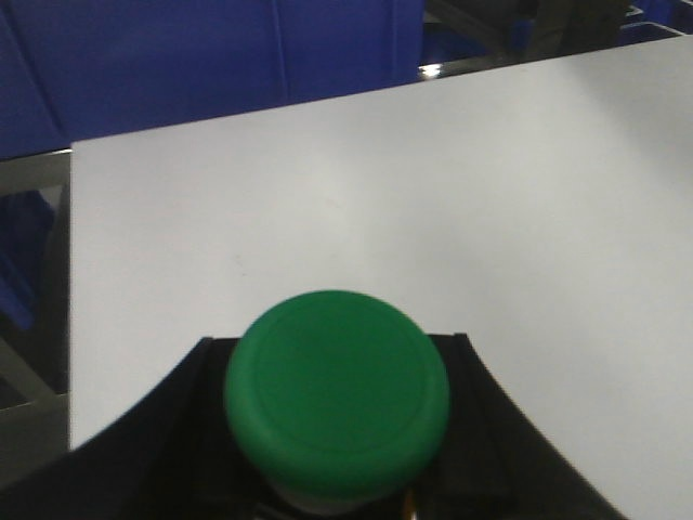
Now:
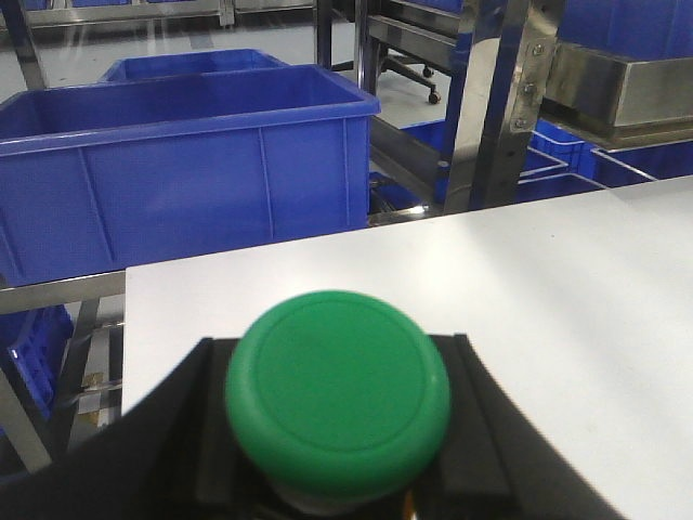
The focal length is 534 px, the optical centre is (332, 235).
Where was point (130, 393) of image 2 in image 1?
[76, 342]
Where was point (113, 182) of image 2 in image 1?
[40, 10]
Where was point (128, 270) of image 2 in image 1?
[75, 148]
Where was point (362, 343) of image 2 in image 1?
moved
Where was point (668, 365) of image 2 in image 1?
out of view
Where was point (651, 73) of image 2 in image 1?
out of view
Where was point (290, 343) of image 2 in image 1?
moved
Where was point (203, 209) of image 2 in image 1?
[183, 56]
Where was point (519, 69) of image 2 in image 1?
out of view
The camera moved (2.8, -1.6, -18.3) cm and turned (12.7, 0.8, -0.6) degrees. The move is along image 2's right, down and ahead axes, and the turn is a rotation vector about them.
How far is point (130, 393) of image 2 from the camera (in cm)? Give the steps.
Same point in image 1: (76, 342)
Lens distortion: small
Without the rotation = (76, 342) rotated by (-12.7, -0.8, 0.6) degrees = (46, 471)
Shift in x = 46 − 130 = -84 px
Pixels from centre = 46 − 332 = -286 px
Depth = (focal length × move right − pixels from centre × move ahead) / shift = (534 × 2.8 − (-286) × (-18.3)) / (-84) = (1495.2 − 5233.8) / (-84) = -3738.6 / (-84) = 44.5 cm
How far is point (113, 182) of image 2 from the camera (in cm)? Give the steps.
Same point in image 1: (40, 10)
Lens distortion: small
Without the rotation = (40, 10) rotated by (-12.7, -0.8, 0.6) degrees = (51, 135)
Shift in x = 51 − 113 = -62 px
Pixels from centre = 51 − 332 = -281 px
Depth = (focal length × move right − pixels from centre × move ahead) / shift = (534 × 2.8 − (-281) × (-18.3)) / (-62) = (1495.2 − 5142.3) / (-62) = -3647.1 / (-62) = 58.8 cm
